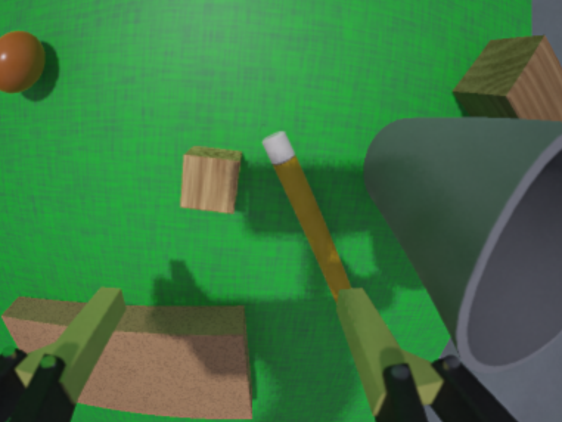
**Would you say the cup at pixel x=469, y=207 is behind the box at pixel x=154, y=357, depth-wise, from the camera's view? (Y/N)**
N

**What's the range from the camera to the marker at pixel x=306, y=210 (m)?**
approx. 0.147 meters

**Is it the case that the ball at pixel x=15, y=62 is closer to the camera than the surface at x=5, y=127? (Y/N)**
Y

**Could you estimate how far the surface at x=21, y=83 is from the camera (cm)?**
approx. 10.0 centimeters

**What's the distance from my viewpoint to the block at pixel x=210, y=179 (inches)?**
approx. 4.9 inches

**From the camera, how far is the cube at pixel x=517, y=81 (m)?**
approx. 0.099 meters

